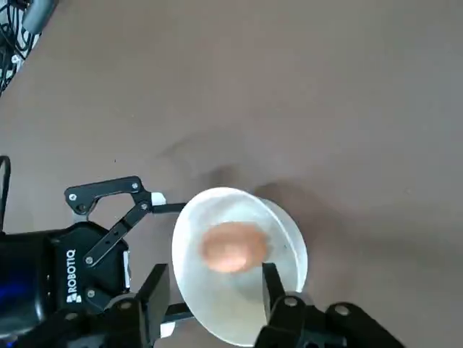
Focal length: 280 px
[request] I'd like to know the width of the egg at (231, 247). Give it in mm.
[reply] Around 54 millimeters, I'd say.
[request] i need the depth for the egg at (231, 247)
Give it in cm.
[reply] 21.5 centimeters.
